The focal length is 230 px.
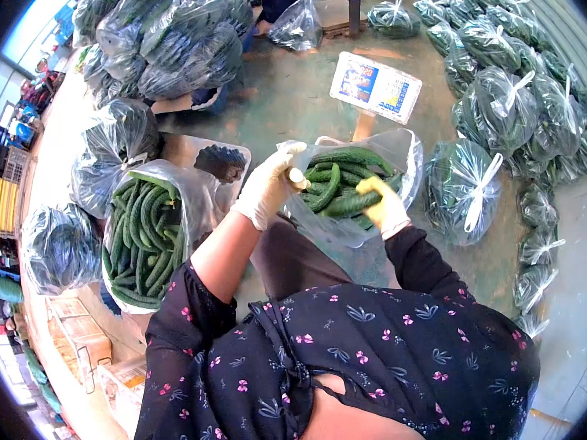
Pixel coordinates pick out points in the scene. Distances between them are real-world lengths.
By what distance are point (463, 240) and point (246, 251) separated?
2.214 ft

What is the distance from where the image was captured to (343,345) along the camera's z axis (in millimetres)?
180

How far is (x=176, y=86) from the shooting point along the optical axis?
0.777 metres

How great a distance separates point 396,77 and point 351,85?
0.132m

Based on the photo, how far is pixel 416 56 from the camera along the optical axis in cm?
88.4

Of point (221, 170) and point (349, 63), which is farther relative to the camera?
point (221, 170)

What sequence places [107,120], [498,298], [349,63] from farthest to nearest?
[498,298] → [107,120] → [349,63]

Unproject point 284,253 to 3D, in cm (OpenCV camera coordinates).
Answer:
(-1.6, 6.0, 40.1)

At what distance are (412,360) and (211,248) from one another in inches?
10.51

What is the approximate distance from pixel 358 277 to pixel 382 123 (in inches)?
26.04

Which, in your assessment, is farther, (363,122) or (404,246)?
(363,122)

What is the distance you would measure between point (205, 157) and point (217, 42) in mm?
493

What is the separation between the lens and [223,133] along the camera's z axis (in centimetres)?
101.7

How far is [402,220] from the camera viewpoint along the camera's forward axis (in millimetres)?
407

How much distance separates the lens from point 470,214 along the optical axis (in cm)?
50.9

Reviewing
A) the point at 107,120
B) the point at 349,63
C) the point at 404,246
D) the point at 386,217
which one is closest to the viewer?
the point at 404,246

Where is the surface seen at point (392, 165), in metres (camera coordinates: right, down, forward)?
(0.321, -0.178, 0.669)

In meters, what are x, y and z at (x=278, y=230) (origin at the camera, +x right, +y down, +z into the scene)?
(-0.026, 0.019, 0.398)

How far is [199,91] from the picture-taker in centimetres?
90.5

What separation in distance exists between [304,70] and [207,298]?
112.3cm

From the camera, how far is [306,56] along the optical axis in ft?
3.184

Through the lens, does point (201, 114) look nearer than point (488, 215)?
No

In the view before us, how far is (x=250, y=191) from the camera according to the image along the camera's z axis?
34.1 cm
